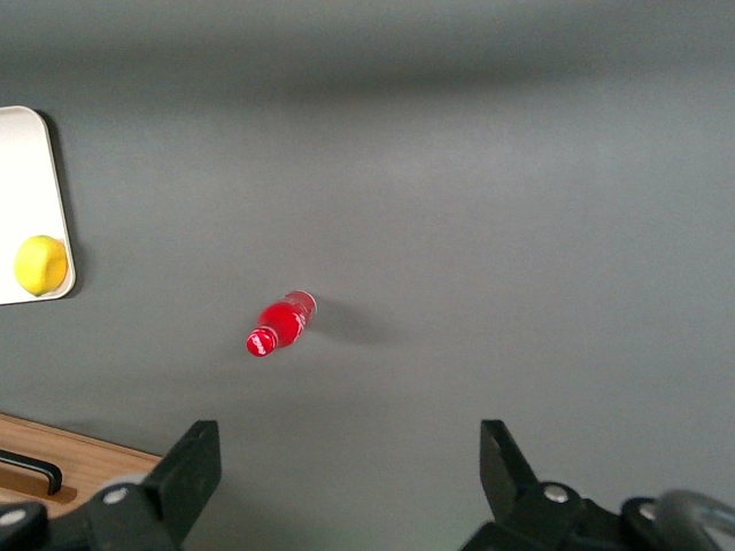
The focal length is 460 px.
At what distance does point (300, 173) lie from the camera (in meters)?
0.61

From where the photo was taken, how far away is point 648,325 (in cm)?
63.0

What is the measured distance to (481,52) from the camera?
1.913 ft

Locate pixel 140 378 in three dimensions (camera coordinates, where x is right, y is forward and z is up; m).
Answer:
(-0.341, 0.668, -0.155)

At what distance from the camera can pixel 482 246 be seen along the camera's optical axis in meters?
0.62

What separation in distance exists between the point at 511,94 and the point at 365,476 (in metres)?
0.57

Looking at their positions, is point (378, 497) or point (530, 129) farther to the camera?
point (378, 497)

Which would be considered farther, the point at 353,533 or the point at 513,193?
the point at 353,533

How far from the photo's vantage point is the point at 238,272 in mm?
637

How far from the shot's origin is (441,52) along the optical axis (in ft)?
1.92

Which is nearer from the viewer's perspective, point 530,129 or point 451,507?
point 530,129

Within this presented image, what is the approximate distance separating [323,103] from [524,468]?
1.853 feet

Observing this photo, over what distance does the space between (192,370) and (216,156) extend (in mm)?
306

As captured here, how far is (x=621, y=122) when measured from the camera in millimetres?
590

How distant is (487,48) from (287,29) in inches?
10.05

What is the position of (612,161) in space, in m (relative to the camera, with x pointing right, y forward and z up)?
(0.310, 0.597, 0.145)

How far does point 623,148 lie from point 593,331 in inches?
9.68

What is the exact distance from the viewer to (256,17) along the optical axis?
1.910ft

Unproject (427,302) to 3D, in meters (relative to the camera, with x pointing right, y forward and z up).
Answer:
(0.074, 0.633, -0.042)

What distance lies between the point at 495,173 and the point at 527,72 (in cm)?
13.0

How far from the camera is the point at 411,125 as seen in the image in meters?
0.60
